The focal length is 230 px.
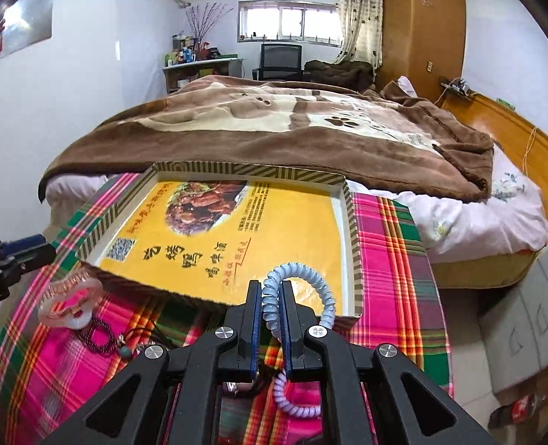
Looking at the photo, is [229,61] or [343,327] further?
[229,61]

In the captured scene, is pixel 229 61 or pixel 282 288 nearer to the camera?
pixel 282 288

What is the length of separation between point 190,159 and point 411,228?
482mm

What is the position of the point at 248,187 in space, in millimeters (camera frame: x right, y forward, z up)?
(-41, 357, 55)

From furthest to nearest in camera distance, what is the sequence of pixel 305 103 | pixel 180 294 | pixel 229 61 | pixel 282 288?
pixel 229 61 > pixel 305 103 > pixel 180 294 > pixel 282 288

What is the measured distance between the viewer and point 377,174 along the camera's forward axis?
53.6 cm

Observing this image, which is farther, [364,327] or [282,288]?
[364,327]

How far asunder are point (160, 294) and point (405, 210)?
37.2 cm

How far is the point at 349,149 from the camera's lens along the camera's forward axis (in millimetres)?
627

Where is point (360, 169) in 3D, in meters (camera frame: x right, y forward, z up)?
(0.221, 0.541, 0.136)

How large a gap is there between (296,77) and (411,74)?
3.859 feet

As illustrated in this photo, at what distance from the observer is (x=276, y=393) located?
5.66 inches

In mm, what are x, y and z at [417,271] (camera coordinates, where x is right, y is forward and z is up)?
(185, 246, -61)

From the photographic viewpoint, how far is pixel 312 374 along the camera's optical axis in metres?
0.063

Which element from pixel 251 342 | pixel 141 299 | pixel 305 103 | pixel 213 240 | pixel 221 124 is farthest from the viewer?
pixel 305 103

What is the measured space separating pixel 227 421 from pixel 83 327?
7.12 inches

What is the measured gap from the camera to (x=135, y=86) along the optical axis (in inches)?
57.05

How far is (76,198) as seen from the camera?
1.432 ft

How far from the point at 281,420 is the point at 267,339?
7.9 cm

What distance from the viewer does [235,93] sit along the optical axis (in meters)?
0.998

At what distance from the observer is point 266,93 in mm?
1119

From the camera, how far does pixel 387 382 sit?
4.9 centimetres

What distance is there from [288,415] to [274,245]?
0.606 ft
